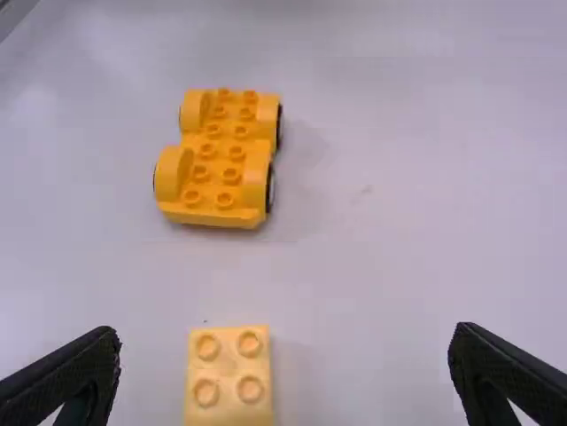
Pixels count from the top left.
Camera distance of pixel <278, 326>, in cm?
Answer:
16.1
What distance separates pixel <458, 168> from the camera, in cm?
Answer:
21.6
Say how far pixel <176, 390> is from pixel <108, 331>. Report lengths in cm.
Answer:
7.0
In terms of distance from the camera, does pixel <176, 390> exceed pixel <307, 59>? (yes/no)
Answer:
no
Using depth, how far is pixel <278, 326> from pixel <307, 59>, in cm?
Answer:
21.3
